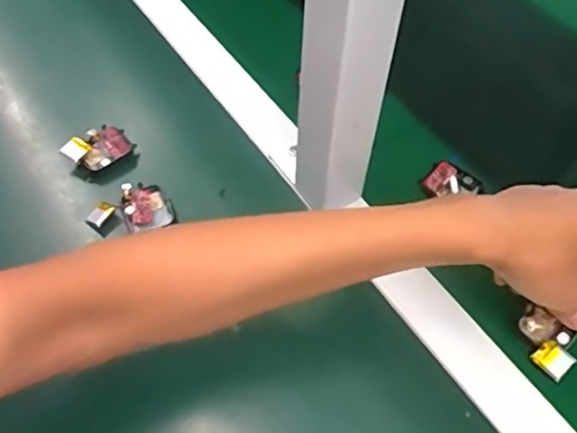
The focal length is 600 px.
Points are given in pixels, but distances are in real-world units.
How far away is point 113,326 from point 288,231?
0.106 metres

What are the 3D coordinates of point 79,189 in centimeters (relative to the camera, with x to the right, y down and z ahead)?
(-17.4, -2.3, 49.0)

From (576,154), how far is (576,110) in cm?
10.6

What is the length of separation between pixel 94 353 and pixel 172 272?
0.062 m

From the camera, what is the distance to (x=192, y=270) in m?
0.312

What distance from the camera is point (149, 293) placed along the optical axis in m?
0.309

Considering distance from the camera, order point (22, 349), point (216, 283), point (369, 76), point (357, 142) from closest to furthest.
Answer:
point (22, 349)
point (216, 283)
point (369, 76)
point (357, 142)

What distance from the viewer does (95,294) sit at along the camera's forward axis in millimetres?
300

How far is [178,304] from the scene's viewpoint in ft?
1.040

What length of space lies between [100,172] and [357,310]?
0.241m

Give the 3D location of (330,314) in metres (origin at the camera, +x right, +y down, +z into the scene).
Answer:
(0.035, 0.081, 0.501)

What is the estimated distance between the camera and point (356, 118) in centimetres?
39.5

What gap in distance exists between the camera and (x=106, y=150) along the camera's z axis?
1.638 ft

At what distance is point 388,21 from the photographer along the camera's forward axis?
0.335m

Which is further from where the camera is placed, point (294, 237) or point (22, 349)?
point (294, 237)

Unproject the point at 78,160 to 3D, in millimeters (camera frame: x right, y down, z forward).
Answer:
(-175, -46, 491)

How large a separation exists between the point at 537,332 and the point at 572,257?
9.2 cm

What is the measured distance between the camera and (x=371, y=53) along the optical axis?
1.145ft

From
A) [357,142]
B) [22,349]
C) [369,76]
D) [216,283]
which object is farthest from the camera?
[357,142]

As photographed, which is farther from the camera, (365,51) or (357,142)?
(357,142)

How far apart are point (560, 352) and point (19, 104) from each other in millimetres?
491

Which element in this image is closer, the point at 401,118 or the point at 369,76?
the point at 369,76

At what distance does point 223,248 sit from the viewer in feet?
1.036
